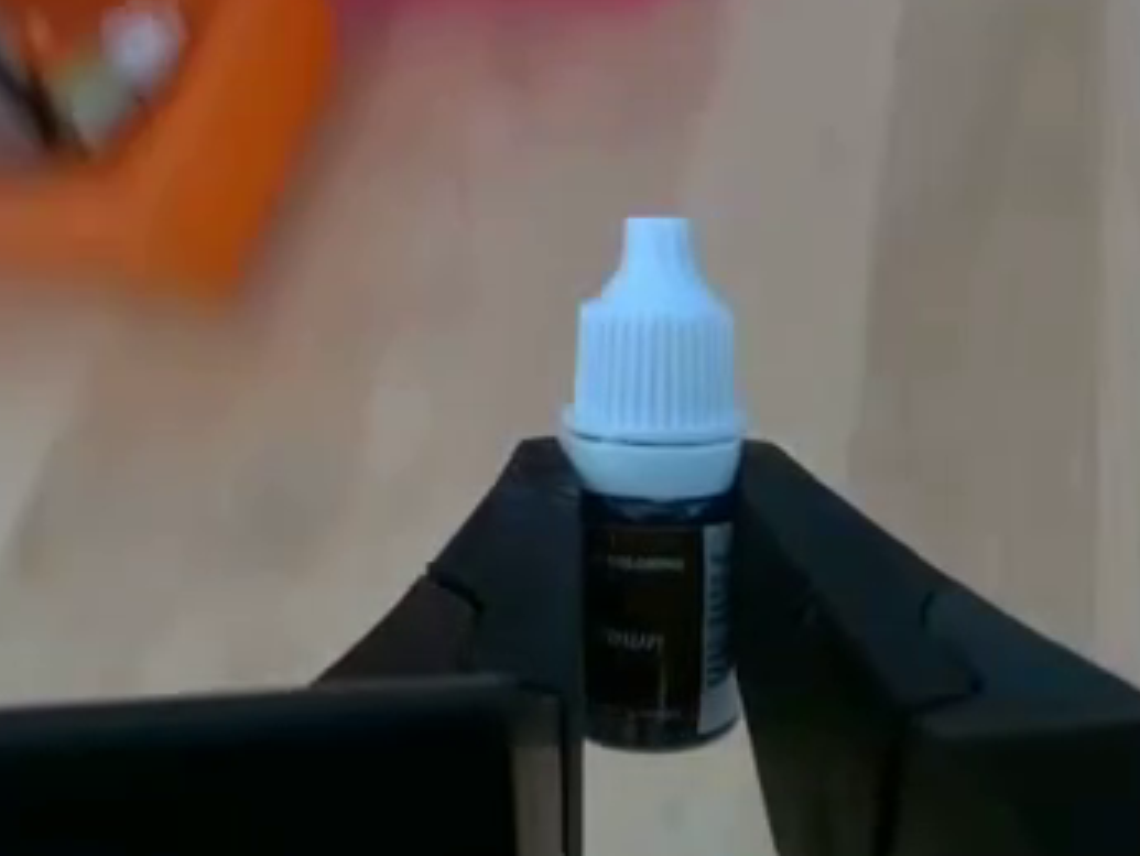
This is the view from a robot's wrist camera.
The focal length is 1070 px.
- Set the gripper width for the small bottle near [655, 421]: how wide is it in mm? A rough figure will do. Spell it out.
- Thirteen millimetres.
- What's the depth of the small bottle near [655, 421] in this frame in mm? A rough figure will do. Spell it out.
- Ninety-three millimetres.
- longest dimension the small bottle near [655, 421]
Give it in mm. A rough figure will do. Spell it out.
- Forty-seven millimetres.
